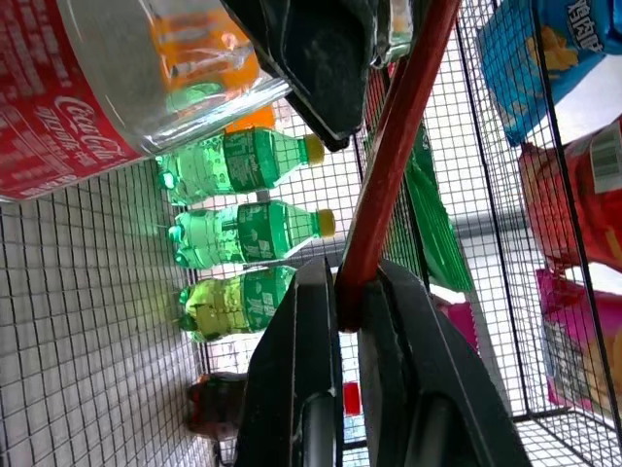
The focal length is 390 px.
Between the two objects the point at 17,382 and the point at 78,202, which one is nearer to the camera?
the point at 17,382

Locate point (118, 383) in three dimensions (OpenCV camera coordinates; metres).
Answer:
(-0.117, 0.095, 0.235)

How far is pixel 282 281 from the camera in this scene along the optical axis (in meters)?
0.367

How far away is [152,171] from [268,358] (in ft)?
1.106

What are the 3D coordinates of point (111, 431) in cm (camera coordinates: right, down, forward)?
(-11.3, 11.6, 21.8)

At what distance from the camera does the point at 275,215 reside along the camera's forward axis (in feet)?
1.237

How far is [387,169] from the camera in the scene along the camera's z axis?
7.6 cm

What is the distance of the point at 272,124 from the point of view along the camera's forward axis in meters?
0.391

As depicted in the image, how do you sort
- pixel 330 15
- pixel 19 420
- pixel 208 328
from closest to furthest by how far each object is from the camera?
pixel 330 15 < pixel 19 420 < pixel 208 328

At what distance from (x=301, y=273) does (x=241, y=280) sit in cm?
29.9

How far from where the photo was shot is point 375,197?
77mm

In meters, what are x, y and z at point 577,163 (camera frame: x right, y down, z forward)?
(0.221, -0.055, 0.307)

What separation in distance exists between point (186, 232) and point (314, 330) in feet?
1.127

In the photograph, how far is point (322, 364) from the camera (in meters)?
0.063

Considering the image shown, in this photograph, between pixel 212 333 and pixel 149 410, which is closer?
pixel 149 410

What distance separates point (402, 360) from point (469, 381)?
1.1cm

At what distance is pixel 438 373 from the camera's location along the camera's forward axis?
0.061m

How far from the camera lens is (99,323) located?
0.227 metres

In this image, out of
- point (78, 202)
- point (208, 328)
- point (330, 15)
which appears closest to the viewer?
point (330, 15)

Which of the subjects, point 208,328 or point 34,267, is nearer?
point 34,267

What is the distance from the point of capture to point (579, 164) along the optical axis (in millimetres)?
305

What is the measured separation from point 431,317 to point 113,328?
22.9cm
